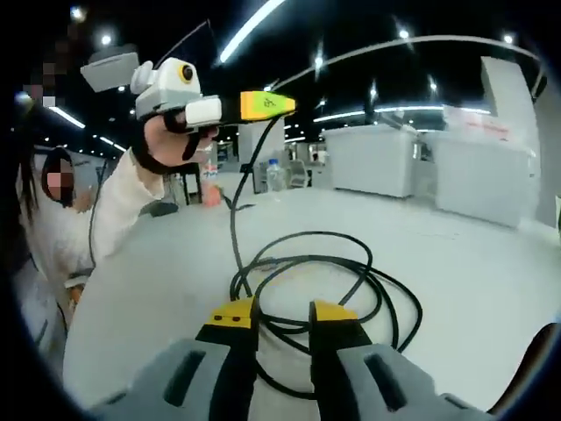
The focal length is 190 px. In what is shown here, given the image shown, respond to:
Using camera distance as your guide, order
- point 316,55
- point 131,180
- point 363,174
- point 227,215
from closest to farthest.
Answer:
1. point 131,180
2. point 227,215
3. point 363,174
4. point 316,55

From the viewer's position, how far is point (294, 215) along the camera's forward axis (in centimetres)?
44.7

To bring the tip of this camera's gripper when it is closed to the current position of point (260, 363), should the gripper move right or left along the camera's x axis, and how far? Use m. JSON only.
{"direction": "left", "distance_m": 0.031}

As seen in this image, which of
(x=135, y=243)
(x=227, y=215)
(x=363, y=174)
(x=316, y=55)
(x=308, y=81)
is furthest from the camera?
(x=308, y=81)

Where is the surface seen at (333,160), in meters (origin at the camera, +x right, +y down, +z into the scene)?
(0.202, -0.228, 0.805)

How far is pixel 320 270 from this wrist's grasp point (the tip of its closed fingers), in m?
0.091

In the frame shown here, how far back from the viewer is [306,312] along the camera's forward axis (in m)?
0.145

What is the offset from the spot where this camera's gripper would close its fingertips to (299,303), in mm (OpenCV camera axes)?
(-2, 31, 30)

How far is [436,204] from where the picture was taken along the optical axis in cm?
45.6

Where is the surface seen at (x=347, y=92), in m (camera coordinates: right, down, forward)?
(1.445, -2.935, 3.740)

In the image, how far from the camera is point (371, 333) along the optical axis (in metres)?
0.113

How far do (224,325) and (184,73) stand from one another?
23.5 cm

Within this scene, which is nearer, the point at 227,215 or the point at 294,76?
the point at 227,215

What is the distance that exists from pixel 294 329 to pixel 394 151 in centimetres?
65.4

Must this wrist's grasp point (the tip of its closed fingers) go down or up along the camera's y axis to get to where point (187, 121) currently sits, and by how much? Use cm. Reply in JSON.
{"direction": "up", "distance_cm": 13.3}

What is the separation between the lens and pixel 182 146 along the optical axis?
178 millimetres

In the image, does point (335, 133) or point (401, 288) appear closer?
point (401, 288)

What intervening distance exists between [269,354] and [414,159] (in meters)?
0.774

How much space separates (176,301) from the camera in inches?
5.80

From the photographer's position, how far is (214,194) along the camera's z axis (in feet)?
1.854

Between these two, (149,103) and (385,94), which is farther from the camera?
(385,94)

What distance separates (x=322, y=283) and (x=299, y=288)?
25 millimetres

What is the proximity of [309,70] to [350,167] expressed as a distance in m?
3.265

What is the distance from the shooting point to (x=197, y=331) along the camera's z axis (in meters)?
0.116

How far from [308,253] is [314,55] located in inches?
143.85

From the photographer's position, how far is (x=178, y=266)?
0.698 feet

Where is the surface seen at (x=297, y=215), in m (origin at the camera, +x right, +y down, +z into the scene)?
(0.021, 0.010, 0.446)
